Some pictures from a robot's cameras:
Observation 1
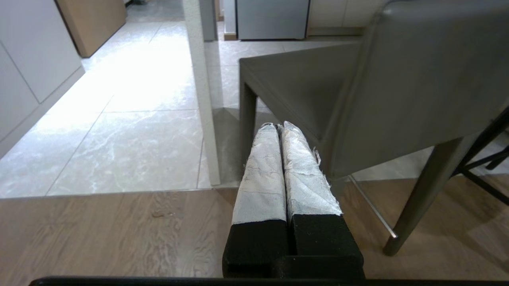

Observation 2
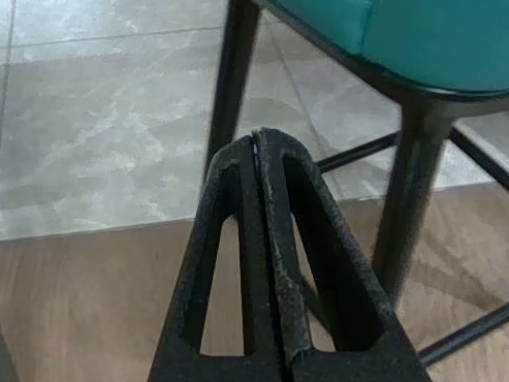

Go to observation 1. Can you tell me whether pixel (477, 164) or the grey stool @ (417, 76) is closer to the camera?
grey stool @ (417, 76)

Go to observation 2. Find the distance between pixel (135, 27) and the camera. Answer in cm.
155.5

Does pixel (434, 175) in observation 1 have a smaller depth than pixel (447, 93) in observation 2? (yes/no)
No

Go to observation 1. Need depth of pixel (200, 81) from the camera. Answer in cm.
77.5

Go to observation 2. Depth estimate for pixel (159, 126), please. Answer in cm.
129.8

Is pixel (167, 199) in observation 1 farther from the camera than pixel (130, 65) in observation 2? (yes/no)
No

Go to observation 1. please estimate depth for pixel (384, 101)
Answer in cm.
33.0

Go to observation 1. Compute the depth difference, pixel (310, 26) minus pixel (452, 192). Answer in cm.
134.2

